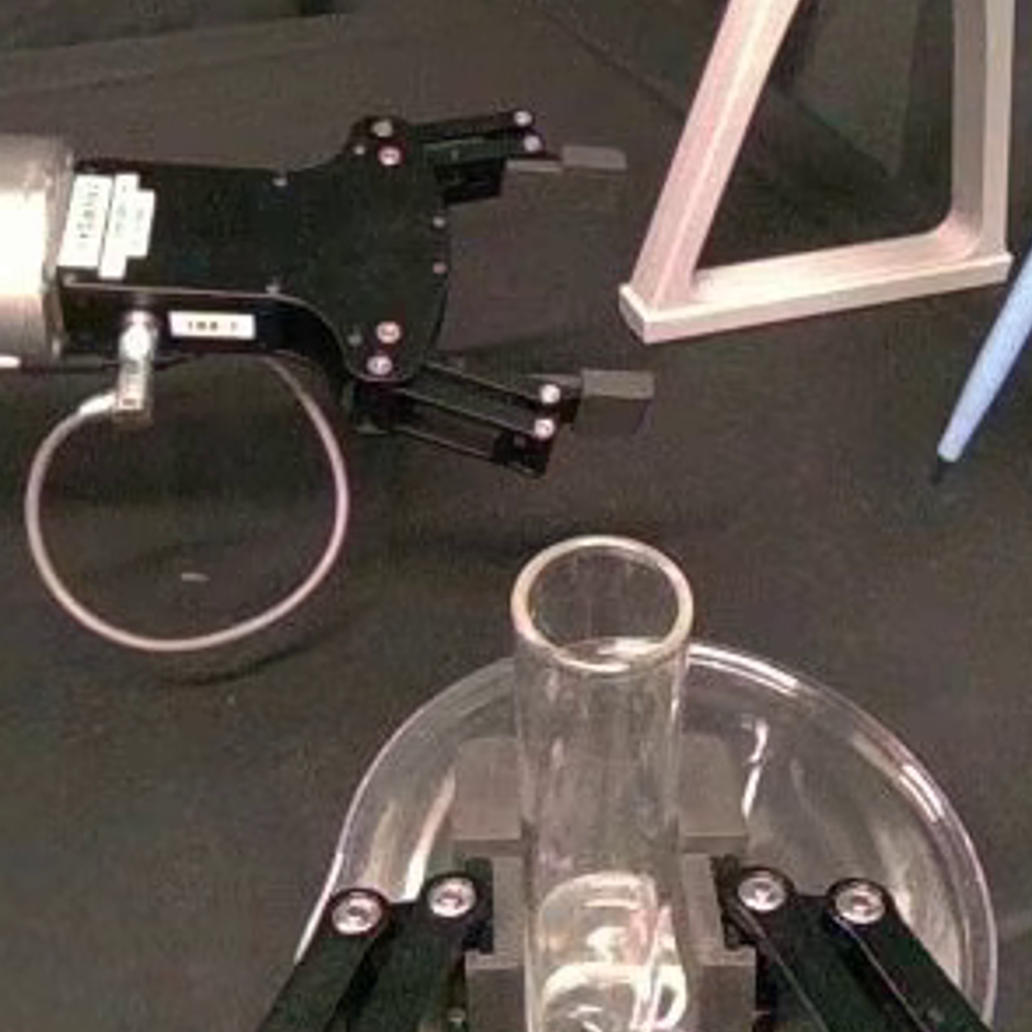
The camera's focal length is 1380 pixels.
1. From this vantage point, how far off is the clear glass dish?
7.9 inches
